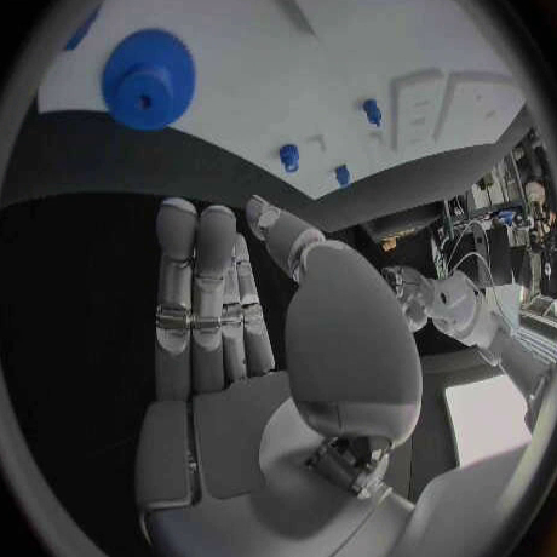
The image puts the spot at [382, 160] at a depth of 20cm.
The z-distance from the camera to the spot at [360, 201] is 39cm.
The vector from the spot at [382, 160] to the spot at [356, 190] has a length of 12cm.
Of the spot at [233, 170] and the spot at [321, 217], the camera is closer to the spot at [233, 170].
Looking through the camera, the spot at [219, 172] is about 18cm away.
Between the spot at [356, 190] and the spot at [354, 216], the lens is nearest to the spot at [356, 190].
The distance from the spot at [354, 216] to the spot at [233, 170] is 46cm.
